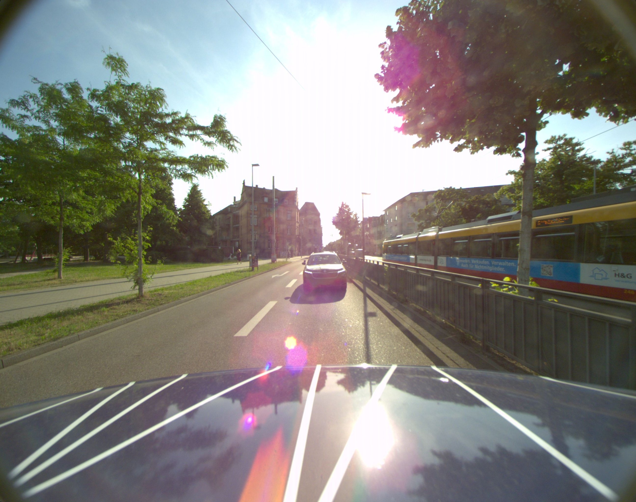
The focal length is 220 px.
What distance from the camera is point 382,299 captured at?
6.89 meters

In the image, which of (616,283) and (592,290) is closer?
(616,283)

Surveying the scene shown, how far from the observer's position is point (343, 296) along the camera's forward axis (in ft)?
27.1

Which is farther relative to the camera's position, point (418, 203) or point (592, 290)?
point (418, 203)

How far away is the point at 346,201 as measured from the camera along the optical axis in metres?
22.7

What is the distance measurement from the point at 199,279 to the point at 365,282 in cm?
935

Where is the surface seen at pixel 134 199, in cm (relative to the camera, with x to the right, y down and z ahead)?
(-570, -166, 690)

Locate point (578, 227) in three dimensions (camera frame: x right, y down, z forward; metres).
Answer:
(8.40, -0.83, 7.24)

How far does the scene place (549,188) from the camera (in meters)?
20.2

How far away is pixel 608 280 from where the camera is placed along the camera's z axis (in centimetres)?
644

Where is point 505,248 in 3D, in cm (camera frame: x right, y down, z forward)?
(1089, -31, 1309)

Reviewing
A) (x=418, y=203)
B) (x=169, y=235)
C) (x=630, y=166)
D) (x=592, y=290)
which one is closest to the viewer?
(x=592, y=290)

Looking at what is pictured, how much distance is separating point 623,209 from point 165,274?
20.7 metres

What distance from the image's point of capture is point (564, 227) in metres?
7.56

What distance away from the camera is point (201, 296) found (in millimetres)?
8484

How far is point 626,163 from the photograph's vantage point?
18.6 metres

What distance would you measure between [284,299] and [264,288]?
2.94 metres

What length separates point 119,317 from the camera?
5.65m

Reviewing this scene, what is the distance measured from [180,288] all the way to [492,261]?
14645 millimetres

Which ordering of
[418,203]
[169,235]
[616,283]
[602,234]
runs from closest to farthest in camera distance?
[616,283] → [602,234] → [169,235] → [418,203]

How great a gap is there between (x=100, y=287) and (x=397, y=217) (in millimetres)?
64412

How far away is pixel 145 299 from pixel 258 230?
46.4 metres
